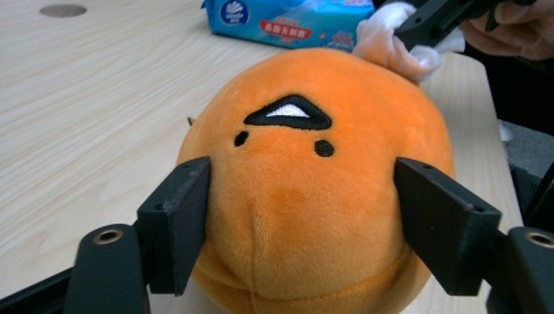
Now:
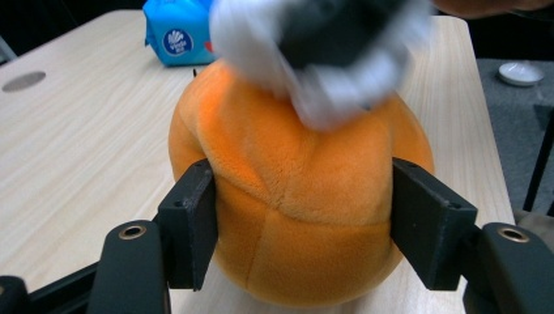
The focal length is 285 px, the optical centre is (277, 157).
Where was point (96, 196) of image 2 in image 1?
[149, 131]
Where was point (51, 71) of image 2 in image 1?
[93, 7]
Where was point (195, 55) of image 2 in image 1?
[246, 30]
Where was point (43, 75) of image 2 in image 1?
[83, 10]
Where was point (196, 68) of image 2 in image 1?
[244, 45]
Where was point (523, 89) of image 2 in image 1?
hidden
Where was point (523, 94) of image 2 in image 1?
hidden
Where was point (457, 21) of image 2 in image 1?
[478, 63]
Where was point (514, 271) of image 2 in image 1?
on the gripper
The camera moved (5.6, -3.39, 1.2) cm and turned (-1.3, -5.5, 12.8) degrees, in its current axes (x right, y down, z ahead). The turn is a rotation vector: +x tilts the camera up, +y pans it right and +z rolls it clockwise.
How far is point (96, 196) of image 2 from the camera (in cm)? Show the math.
In image 1: (149, 131)
Lens distortion: small
Without the rotation = (149, 131) rotated by (1.3, 5.5, -12.8) degrees = (177, 151)
Disparity in x = 177 - 96 = 81 px
Pixels from centre = 177 - 277 = -100 px
Depth = (focal length * move right - pixels from centre * move ahead) / disparity = (285 * 5.6 - (-100) * 1.2) / 81 = (1596 - (-120)) / 81 = 1716 / 81 = 21.2 cm
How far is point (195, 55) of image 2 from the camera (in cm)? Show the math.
In image 1: (246, 30)
Lens distortion: small
Without the rotation = (246, 30) rotated by (1.3, 5.5, -12.8) degrees = (245, 31)
Disparity in x = 245 - 195 = 50 px
Pixels from centre = 245 - 277 = -32 px
Depth = (focal length * move right - pixels from centre * move ahead) / disparity = (285 * 5.6 - (-32) * 1.2) / 50 = (1596 - (-38.4)) / 50 = 1634.4 / 50 = 32.7 cm
